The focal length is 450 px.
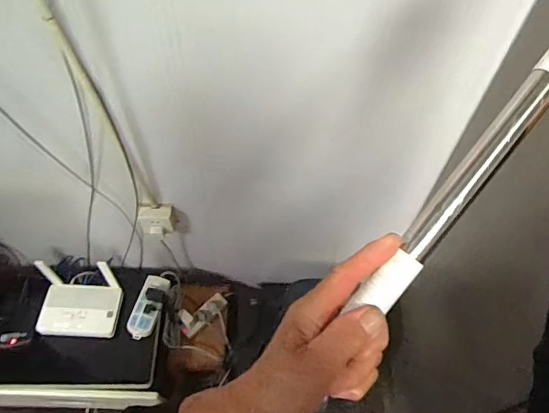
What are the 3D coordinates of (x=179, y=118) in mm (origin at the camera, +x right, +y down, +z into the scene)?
(-218, -201, 1037)

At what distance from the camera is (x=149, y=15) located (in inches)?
30.93

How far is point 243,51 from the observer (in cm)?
94.1

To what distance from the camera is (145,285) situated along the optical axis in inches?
56.10

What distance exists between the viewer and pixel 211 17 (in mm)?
845

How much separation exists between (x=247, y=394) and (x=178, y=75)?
0.76 m

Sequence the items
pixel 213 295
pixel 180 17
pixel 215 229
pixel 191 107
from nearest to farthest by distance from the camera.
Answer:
pixel 180 17, pixel 191 107, pixel 215 229, pixel 213 295

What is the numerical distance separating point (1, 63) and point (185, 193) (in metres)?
0.52

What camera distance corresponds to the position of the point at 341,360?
0.29m

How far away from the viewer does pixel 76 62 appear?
0.82m

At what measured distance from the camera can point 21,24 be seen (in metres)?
0.95

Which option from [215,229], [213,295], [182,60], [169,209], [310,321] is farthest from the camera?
[213,295]

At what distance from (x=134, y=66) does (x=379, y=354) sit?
2.438 ft

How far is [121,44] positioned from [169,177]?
1.408 ft

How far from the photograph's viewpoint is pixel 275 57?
966 millimetres

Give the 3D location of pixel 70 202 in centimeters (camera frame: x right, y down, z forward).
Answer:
(-67.5, -1.2, 150.4)

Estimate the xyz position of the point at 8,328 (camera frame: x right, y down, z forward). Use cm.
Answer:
(-77.1, 35.2, 131.6)

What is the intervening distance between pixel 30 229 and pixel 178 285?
509mm

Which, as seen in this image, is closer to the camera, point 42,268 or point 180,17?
point 180,17

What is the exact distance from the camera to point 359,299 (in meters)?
0.31

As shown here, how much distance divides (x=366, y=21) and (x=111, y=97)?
1.747 ft

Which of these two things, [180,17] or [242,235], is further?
[242,235]

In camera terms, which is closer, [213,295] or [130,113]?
[130,113]
